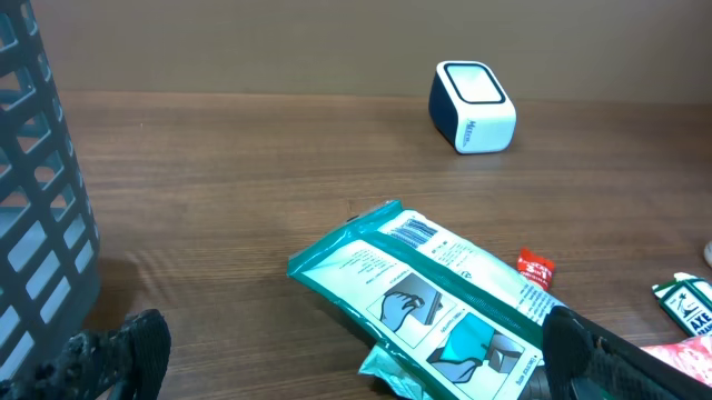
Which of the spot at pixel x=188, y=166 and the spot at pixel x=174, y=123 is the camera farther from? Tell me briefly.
It's the spot at pixel x=174, y=123.
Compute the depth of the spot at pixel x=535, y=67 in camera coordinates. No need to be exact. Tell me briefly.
The camera is 638 millimeters from the spot at pixel x=535, y=67.
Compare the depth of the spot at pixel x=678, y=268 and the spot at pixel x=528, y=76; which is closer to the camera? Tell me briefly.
The spot at pixel x=678, y=268, by the look of it.
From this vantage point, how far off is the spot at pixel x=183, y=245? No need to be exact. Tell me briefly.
The camera is 321 millimeters from the spot at pixel x=183, y=245.
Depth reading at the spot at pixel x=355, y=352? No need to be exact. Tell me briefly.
Estimated at 255 millimeters.
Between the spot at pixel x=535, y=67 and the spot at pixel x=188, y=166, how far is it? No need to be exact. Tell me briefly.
About 592 millimeters apart.
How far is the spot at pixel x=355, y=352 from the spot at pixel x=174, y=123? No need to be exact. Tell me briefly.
Approximately 402 millimeters.
